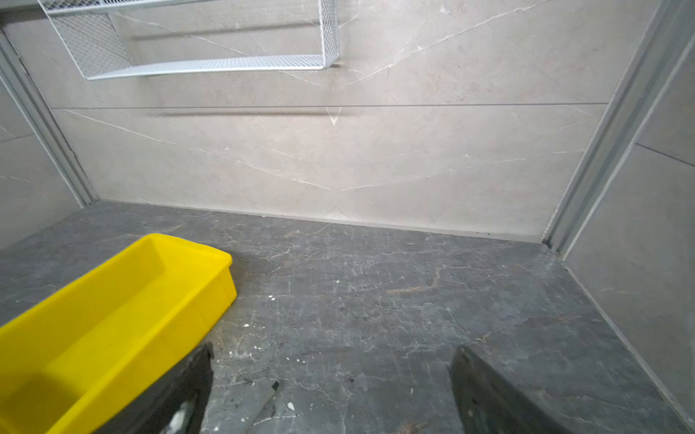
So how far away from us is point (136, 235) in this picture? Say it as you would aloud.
five hundred thirty-seven millimetres

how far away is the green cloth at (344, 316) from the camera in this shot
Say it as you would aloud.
not visible

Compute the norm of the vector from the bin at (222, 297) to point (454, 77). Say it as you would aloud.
four hundred eighty-four millimetres

